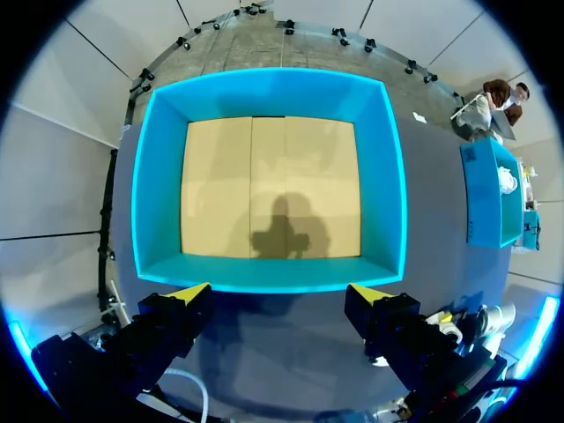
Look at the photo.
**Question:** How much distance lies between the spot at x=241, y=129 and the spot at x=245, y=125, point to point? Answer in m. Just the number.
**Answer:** 0.010

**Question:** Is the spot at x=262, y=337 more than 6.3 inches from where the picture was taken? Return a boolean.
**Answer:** true

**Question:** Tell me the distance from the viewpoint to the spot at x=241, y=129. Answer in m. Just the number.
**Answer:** 0.337

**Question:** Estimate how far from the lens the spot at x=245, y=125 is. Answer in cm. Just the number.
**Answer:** 33.7

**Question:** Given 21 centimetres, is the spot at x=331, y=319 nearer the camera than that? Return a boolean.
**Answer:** false

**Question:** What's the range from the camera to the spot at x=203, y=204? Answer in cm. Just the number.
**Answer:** 33.7

